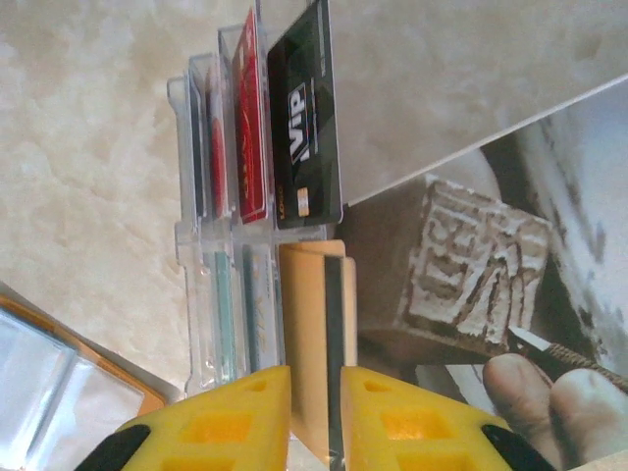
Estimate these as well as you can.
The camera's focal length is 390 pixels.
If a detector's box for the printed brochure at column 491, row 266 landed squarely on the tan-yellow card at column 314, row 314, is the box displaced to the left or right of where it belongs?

left

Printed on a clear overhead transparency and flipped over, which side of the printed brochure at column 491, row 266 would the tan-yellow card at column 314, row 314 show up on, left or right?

right

